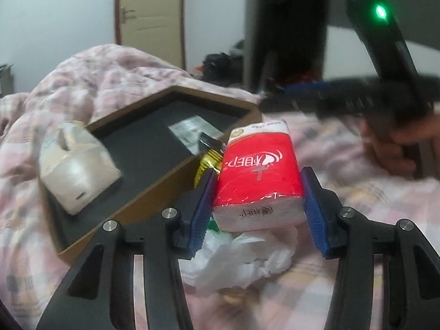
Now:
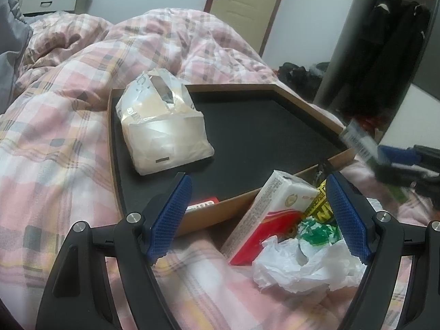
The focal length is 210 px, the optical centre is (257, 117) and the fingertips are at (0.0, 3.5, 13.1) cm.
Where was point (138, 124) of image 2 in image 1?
[49, 174]
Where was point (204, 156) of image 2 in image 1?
[114, 179]
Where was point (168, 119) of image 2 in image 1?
[70, 160]
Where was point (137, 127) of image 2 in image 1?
[49, 178]
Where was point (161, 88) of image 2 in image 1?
[59, 139]
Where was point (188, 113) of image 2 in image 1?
[82, 149]
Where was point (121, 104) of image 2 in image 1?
[39, 164]
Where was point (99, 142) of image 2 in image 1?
[38, 201]
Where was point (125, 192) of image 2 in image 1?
[66, 233]
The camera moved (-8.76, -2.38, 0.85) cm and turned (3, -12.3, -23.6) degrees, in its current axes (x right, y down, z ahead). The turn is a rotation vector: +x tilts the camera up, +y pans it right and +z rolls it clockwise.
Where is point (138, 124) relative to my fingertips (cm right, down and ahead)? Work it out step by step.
In image 1: (49, 174)
Lens distortion: too large to triangulate
Depth ≈ 16.7 cm
Right of the camera ≈ -10.7 cm
Down from the camera ≈ 0.7 cm
Offset = (right, down, depth) − fingertips = (-10.7, 0.7, 16.7) − (0.0, 3.5, 13.1) = (-10.7, -2.8, 3.6) cm
If I closed now, would that point be between the fingertips? no
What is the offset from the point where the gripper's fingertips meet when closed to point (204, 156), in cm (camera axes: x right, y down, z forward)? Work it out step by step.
In image 1: (114, 179)
Lens distortion: too large to triangulate
Depth ≈ 22.9 cm
Right of the camera ≈ -5.9 cm
Down from the camera ≈ 4.4 cm
Offset = (right, down, depth) − fingertips = (-5.9, 4.4, 22.9) − (0.0, 3.5, 13.1) = (-5.9, 0.9, 9.8) cm
If I closed now, would that point be between the fingertips? no
